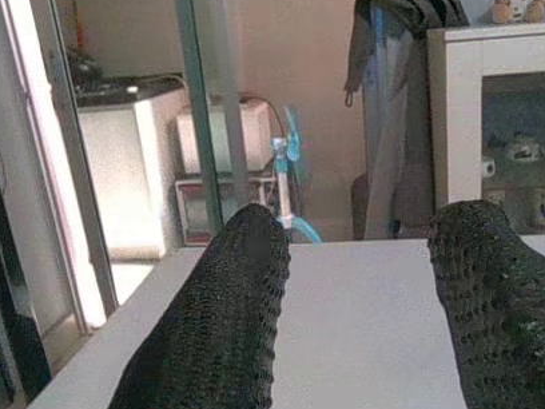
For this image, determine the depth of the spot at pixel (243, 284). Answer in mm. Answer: Depth: 75 mm.
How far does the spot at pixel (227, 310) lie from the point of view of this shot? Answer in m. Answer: Roughly 0.070 m from the viewpoint.
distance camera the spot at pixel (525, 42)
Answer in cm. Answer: Around 82.2 cm.
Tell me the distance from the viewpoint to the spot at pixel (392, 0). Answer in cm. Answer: 107.1 cm from the camera.
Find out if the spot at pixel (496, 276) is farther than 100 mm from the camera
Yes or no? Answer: No
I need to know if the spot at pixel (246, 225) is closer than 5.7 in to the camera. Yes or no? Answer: Yes
